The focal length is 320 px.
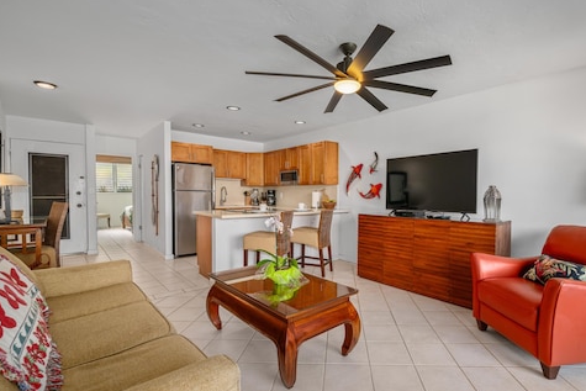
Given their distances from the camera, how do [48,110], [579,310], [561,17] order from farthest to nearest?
1. [48,110]
2. [561,17]
3. [579,310]

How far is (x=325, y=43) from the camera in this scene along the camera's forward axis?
262cm

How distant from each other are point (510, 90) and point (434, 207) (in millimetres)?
1473

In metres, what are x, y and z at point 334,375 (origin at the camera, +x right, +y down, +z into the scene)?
(0.28, 1.17, 1.97)

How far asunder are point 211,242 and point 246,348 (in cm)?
207

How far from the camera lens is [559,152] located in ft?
9.76

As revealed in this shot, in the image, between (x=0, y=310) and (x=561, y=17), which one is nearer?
(x=0, y=310)

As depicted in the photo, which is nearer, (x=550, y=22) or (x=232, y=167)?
(x=550, y=22)

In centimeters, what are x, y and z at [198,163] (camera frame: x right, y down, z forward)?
(-173, -57, 615)

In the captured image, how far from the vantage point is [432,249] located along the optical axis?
11.2ft

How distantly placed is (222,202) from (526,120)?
543cm

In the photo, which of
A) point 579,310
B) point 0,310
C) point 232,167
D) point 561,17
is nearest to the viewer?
point 0,310

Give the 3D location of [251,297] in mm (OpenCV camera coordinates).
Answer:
(-266, 678, 2072)

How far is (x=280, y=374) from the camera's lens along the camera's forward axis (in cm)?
186

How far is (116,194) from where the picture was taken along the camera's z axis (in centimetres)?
1051

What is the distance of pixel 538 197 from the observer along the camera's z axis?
3.10 meters

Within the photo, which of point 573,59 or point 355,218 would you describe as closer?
point 573,59

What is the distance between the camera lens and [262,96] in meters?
4.00

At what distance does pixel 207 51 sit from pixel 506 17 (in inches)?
89.7

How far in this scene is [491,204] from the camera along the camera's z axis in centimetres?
319

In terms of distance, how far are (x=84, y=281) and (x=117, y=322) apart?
71 cm

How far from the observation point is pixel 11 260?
76.6 inches

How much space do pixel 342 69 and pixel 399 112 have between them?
225cm
